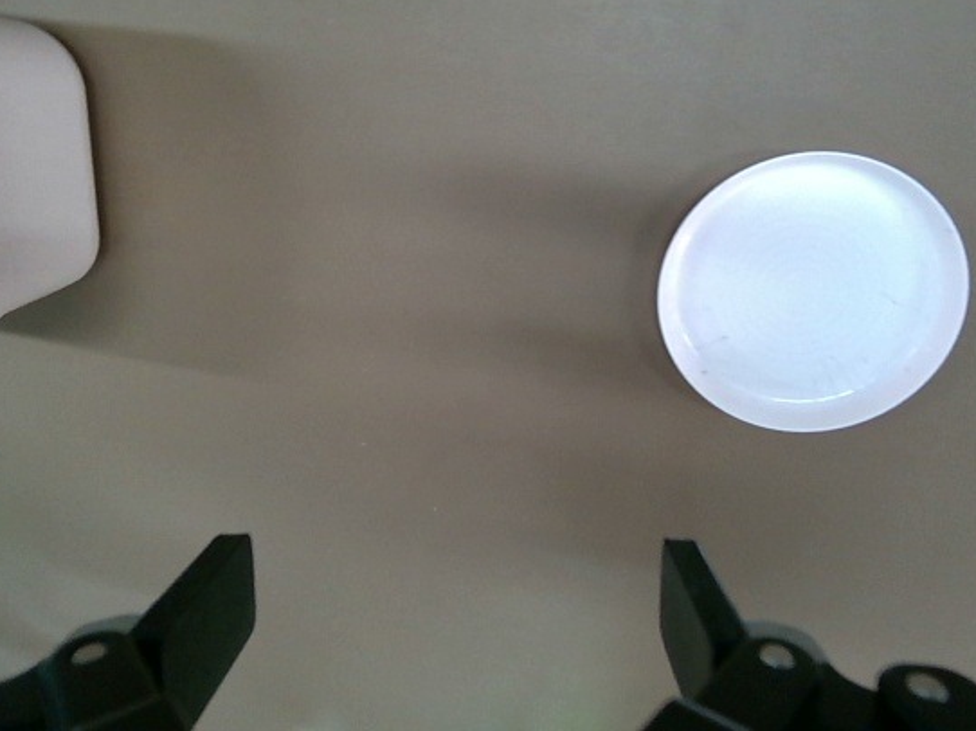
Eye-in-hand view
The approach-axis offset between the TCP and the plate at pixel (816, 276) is 28.7 centimeters.
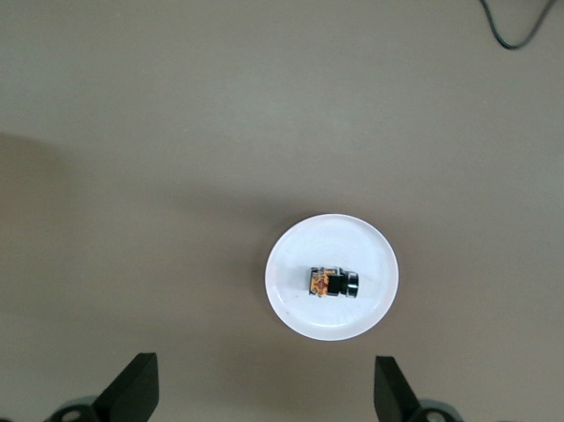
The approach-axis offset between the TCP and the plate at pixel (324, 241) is 35.5 centimeters.
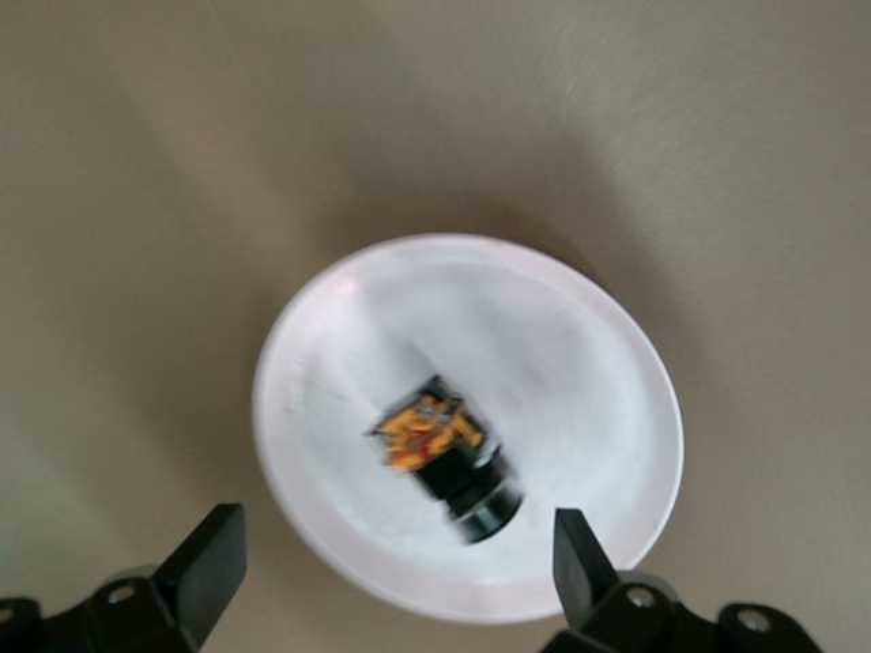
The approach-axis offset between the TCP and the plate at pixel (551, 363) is 6.1 centimeters.
